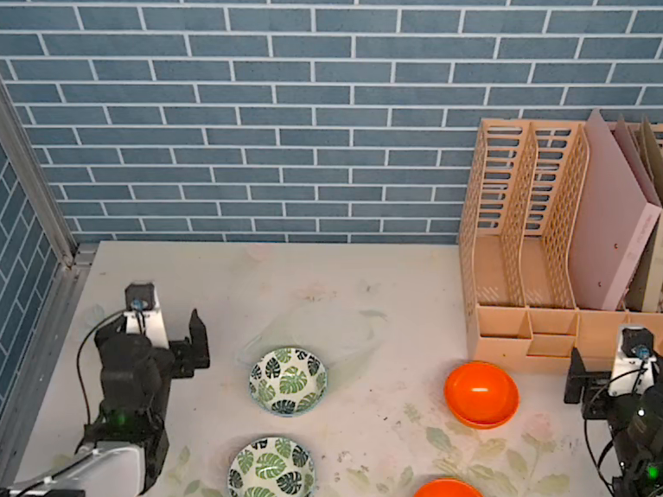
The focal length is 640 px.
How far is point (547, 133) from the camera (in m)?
1.075
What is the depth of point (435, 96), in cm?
101.6
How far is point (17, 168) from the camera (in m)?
1.097
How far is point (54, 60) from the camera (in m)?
0.976
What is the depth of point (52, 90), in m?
1.013
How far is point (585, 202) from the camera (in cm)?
103.9
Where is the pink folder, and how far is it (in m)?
(621, 211), 0.875 m
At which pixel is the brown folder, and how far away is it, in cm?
(651, 272), 95.7 cm
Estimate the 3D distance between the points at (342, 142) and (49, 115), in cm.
48.4
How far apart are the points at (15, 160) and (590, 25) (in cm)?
94.7
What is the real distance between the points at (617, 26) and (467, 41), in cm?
21.8
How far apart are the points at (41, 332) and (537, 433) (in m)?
0.884
